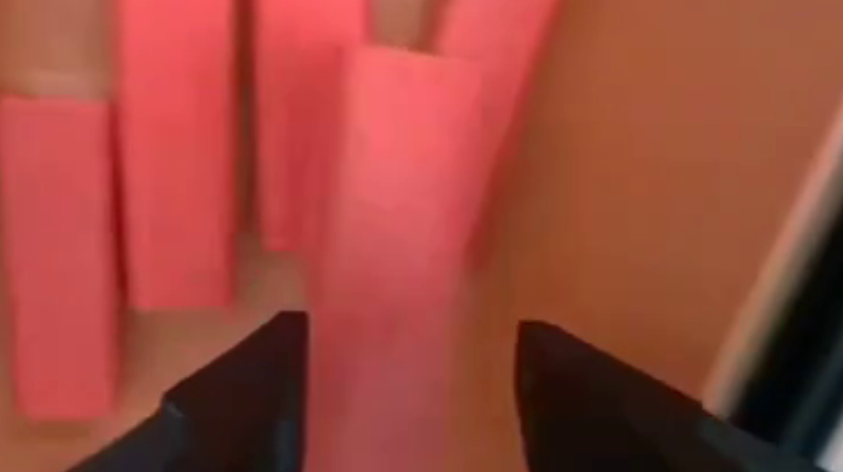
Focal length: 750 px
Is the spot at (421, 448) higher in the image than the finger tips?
No.
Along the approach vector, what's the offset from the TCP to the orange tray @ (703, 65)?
Around 1.1 in forward.
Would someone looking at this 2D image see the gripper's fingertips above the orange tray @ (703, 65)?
No.
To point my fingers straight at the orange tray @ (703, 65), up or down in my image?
It's up.
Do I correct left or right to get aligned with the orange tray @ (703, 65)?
right
